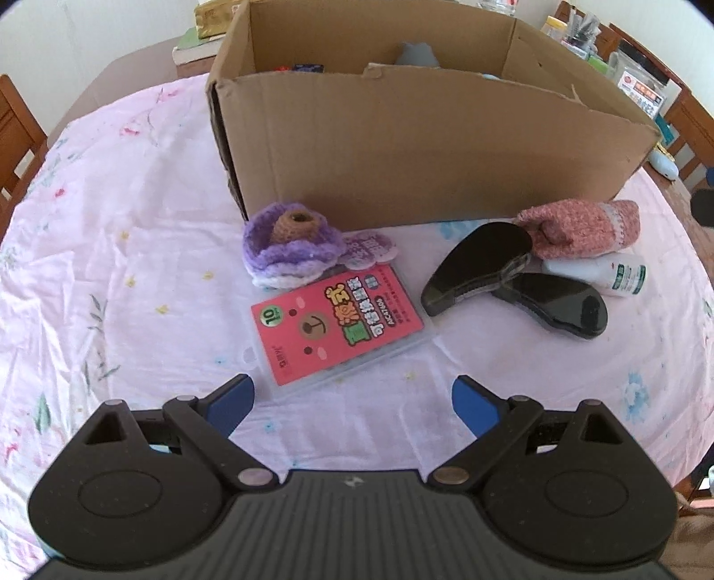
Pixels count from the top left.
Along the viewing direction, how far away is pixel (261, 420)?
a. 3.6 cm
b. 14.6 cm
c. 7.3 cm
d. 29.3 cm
b
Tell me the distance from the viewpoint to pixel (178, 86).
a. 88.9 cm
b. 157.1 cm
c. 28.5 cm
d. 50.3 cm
c
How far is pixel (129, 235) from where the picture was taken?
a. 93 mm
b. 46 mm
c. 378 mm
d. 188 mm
d
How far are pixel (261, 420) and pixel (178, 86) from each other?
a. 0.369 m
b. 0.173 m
a
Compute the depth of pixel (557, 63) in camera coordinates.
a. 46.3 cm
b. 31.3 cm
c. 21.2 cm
c
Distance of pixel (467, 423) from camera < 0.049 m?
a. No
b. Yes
a
